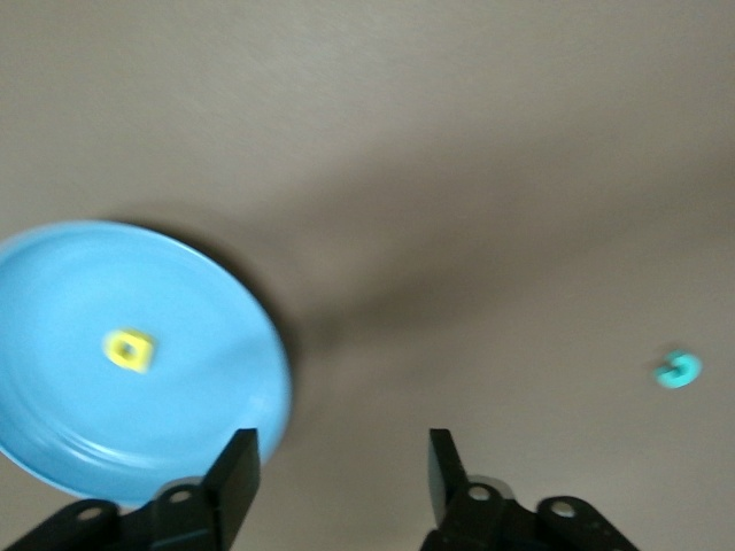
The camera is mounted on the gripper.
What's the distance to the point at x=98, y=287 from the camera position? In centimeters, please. 27.0 cm
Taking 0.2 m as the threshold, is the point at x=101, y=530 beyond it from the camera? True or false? false
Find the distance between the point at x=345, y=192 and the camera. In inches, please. 10.3 in
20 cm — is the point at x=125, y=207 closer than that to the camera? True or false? false
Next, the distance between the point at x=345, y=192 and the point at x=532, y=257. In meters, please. 0.124 m
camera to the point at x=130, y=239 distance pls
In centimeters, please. 25.0 cm
